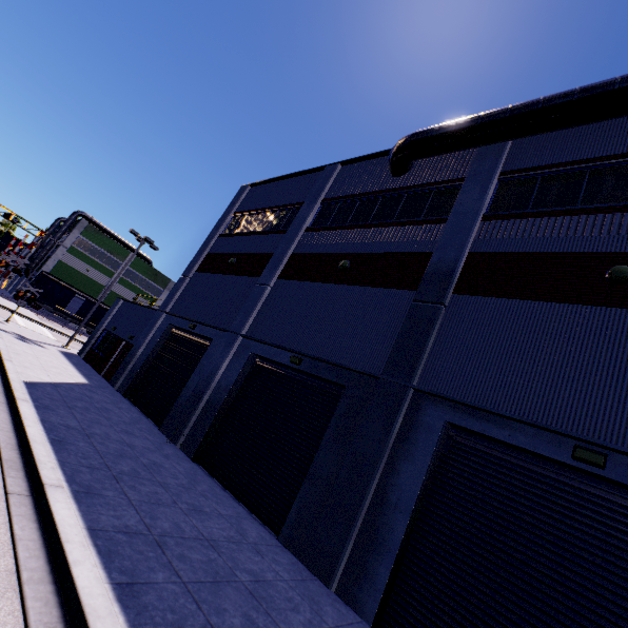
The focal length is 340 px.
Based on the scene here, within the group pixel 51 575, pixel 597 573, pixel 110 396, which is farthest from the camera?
pixel 110 396

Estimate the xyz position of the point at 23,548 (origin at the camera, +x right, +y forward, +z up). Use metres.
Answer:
(-3.85, 4.45, -3.11)

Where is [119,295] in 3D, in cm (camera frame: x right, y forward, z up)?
(-3251, 5704, 305)

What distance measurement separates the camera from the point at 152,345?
62.1 ft

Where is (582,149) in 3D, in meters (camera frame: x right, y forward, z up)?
(7.73, 9.72, 4.74)

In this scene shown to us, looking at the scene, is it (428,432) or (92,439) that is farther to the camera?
(92,439)

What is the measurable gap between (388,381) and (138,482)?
6.57m

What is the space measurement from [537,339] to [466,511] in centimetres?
414

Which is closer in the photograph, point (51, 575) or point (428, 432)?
point (51, 575)

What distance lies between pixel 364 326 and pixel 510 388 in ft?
15.0

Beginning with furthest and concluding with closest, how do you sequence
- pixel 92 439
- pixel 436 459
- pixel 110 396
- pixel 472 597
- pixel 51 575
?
pixel 110 396 > pixel 92 439 > pixel 436 459 > pixel 472 597 > pixel 51 575

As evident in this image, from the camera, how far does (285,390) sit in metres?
11.8

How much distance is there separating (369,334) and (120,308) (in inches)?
852

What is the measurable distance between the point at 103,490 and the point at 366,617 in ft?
19.3

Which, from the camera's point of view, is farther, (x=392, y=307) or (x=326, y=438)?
(x=392, y=307)

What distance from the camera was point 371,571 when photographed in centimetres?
712

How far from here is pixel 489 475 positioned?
23.3ft

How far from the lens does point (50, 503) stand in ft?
17.5

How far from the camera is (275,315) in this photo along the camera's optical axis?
13.9 m

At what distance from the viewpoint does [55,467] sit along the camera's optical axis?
21.4 ft

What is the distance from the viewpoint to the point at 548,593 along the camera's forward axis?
572 cm

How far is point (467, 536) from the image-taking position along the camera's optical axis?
6.78 meters

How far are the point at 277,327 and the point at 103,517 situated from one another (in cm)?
852
